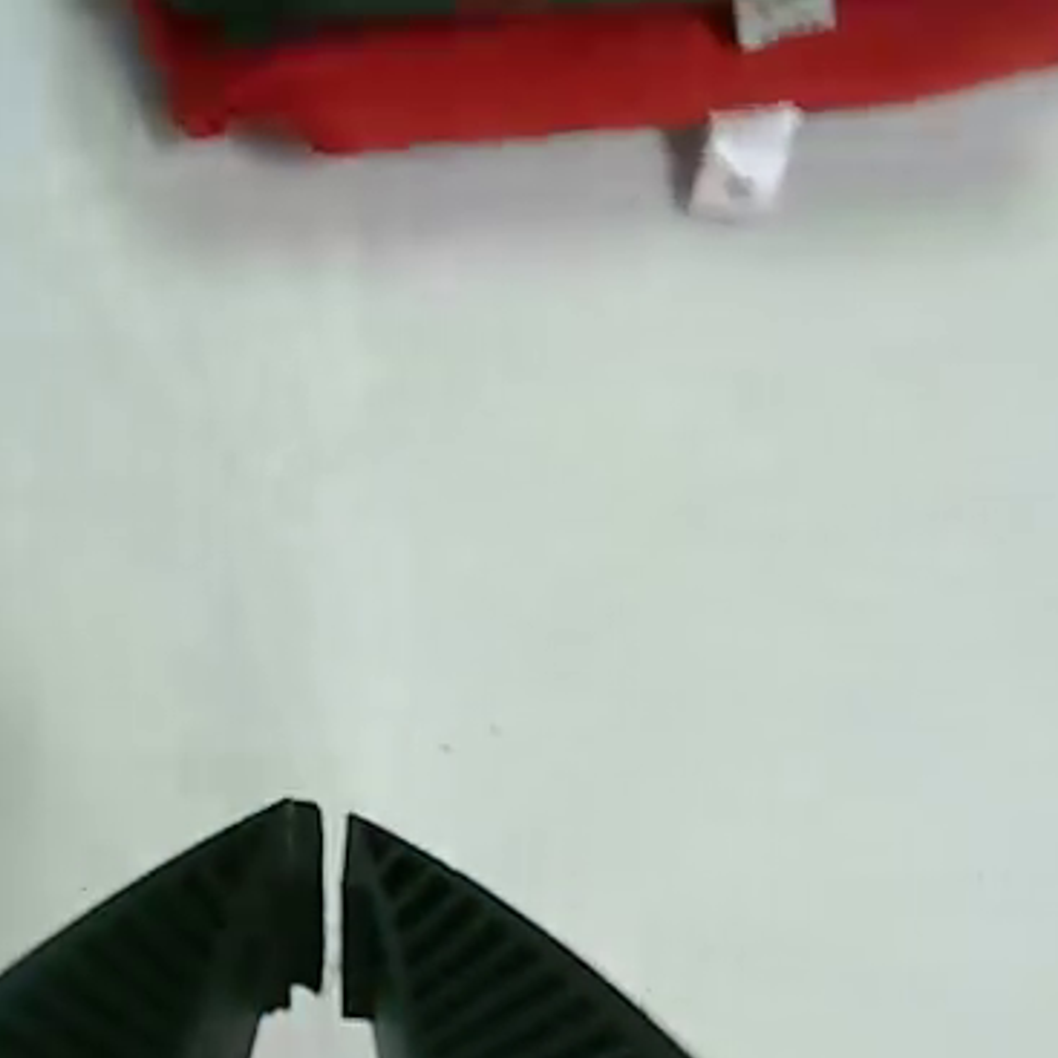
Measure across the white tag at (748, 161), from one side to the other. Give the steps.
Physical size: about 1.3 cm
Opposite edges: (705, 149), (785, 172)
Size in the image = sqrt((785 - 705)^2 + (172 - 149)^2) = 83 px
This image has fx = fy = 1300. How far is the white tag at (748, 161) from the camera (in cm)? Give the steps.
Depth = focal length * physical size / size in the image = 1300 * 1.3 / 83 = 20.4 cm
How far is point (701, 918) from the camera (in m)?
0.193
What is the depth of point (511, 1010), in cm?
10.3
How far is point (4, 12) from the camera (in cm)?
18.9
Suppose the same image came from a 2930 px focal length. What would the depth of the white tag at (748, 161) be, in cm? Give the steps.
Depth = focal length * physical size / size in the image = 2930 * 1.3 / 83 = 45.9 cm
